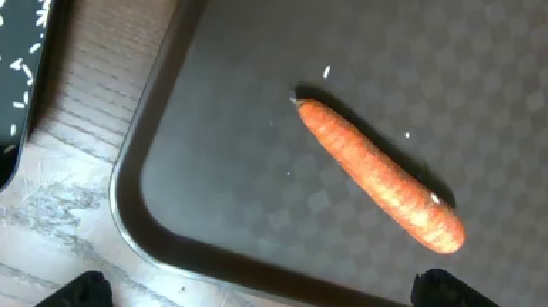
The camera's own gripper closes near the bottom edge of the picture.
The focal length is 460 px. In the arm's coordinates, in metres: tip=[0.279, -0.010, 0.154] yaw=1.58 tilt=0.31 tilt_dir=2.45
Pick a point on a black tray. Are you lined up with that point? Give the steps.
Black tray: at (14, 117)
Going straight down, the gripper lands at: (197, 130)
Error right in the picture ≈ -0.093 m
Error up in the picture ≈ 0.009 m
Picture right, in the arm's axes = (cos(yaw), sin(yaw)) = (cos(1.58), sin(1.58)) = (-0.009, 1.000)
Picture up, in the arm's axes = (-sin(yaw), cos(yaw)) = (-1.000, -0.009)
Move = error right * picture right + error up * picture up = -0.093 * (-0.009, 1.000) + 0.009 * (-1.000, -0.009) = (-0.008, -0.093) m
Goal = tip + move = (0.279, -0.010) + (-0.008, -0.093) = (0.271, -0.103) m
Length of the move = sqrt((-0.008)^2 + (-0.093)^2) = 0.093 m
Lined up (within 0.02 m)? 0.093 >= 0.02, so no
